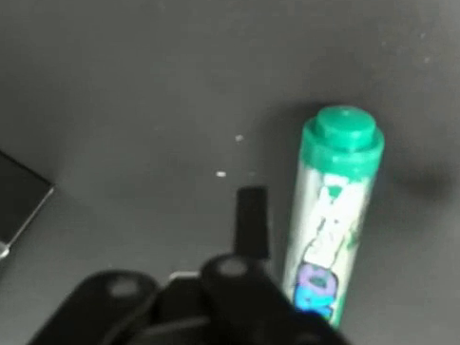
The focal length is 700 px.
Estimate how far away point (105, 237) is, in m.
0.217
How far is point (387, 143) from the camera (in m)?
0.185
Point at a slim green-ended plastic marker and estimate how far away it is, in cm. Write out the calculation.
Location: (343, 137)
Opposite edges: (294, 204), (362, 221)
Size in the image = √((362 - 294)² + (221 - 204)²) = 70 px
Actual size ≈ 1.8 cm
Depth = focal length · actual size / size in the image = 700 · 1.8 / 70 = 18.0 cm
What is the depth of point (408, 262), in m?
0.203
